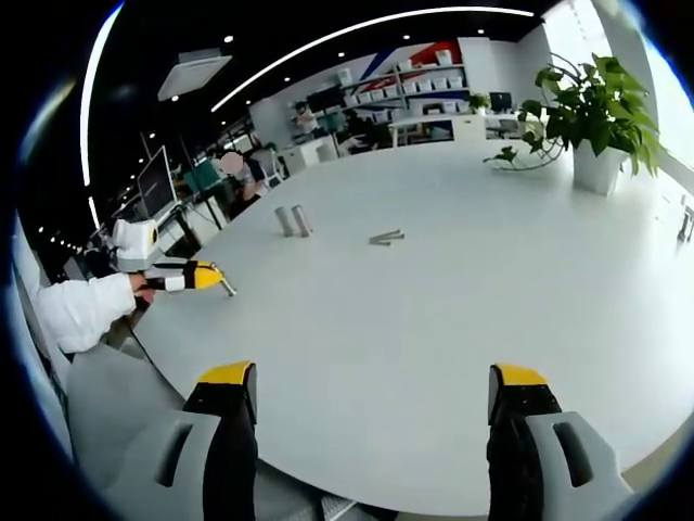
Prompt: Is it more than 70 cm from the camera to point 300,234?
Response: No

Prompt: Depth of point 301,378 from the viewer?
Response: Approximately 21.1 cm

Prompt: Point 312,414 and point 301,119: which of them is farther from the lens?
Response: Point 301,119

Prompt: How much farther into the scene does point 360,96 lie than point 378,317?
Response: Approximately 397.1 cm

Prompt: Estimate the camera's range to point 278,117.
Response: Approximately 473.3 cm

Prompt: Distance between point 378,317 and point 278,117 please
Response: Approximately 626.2 cm

